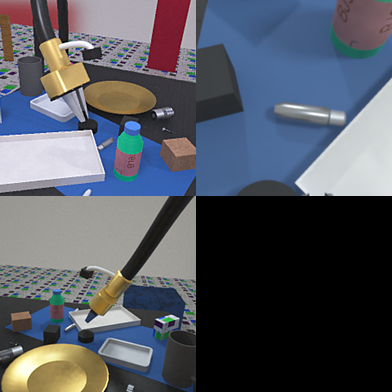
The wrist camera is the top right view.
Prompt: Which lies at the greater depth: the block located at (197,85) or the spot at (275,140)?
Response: the spot at (275,140)

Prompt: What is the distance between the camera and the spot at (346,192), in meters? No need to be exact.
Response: 0.19 m

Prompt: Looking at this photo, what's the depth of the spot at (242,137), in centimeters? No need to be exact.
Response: 20 cm

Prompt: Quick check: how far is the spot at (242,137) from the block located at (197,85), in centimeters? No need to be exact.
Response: 5 cm

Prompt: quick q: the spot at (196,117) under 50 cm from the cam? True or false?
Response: true

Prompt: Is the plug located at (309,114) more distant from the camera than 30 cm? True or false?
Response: false

